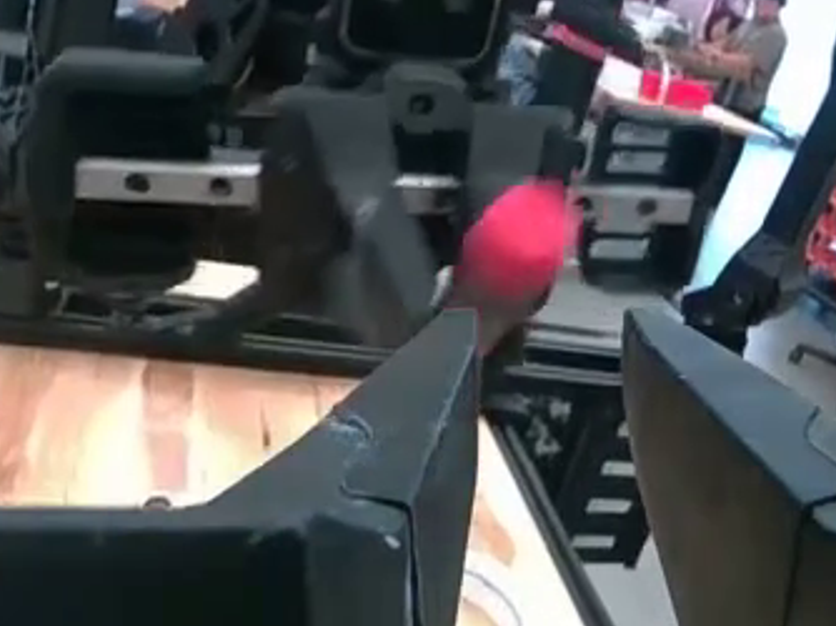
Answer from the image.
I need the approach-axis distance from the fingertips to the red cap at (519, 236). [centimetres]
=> around 1.5 cm
